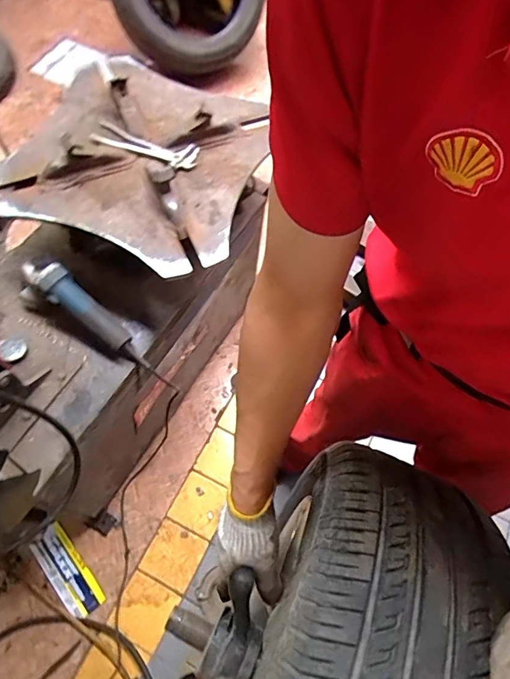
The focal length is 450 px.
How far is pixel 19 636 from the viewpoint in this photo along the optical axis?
114.2 centimetres

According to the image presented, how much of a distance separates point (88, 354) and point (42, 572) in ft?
2.31

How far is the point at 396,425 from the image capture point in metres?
0.68

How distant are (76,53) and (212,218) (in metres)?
1.85

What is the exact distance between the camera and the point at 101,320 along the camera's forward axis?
0.95 metres

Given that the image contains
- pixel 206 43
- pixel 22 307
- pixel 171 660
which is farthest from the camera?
pixel 206 43

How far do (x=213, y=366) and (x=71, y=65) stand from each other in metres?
1.67

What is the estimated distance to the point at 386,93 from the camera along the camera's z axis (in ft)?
0.74

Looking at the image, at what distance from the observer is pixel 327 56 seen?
223 millimetres

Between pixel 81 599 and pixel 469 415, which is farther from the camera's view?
pixel 81 599

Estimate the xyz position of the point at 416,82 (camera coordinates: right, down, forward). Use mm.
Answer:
(74, -117, 214)

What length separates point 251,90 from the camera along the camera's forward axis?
2122mm

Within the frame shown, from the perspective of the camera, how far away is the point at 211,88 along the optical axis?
6.483ft

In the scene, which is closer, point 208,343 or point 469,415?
point 469,415

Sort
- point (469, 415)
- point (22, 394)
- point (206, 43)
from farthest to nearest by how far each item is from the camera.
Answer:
point (206, 43) → point (22, 394) → point (469, 415)

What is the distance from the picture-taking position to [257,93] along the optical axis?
2105 millimetres

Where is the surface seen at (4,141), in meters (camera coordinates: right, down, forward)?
(-1.069, -0.844, 1.934)

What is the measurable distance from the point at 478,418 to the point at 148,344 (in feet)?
2.24

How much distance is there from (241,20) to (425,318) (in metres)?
2.02

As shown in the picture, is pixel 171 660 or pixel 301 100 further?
pixel 171 660

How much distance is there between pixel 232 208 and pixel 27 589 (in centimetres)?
113.9

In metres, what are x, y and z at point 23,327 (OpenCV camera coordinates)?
(-0.510, -0.025, 0.983)

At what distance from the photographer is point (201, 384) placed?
1.50 meters
